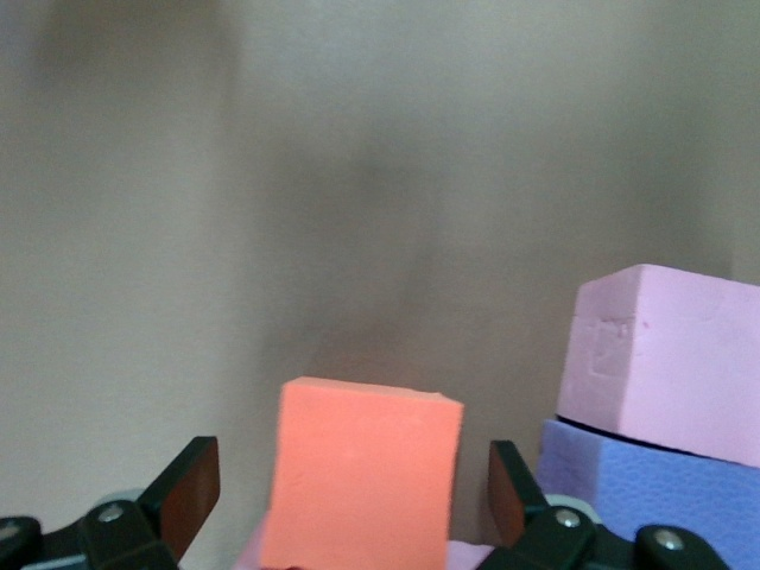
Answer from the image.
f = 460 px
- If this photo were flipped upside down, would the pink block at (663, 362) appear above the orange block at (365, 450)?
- no
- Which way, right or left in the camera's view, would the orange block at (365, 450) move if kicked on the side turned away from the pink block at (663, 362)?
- right
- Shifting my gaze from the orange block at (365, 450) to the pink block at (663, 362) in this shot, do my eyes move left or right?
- right
